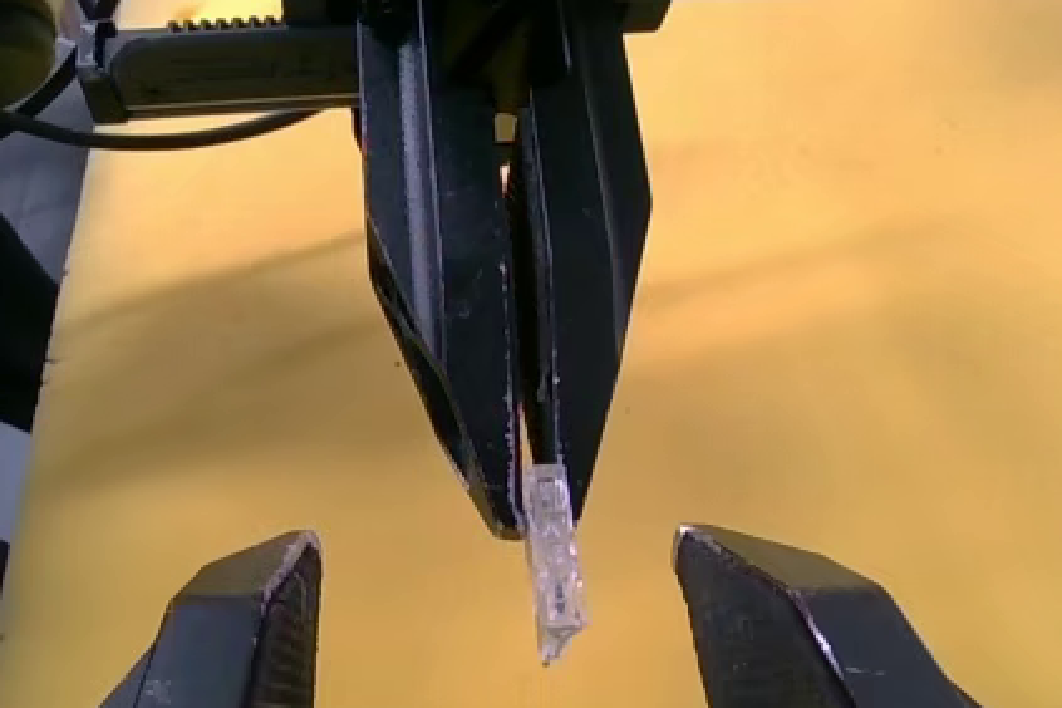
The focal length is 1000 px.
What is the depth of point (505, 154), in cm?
12.3
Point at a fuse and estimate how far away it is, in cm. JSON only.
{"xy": [548, 505], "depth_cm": 10.1}
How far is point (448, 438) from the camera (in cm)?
11.1
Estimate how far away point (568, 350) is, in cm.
11.0
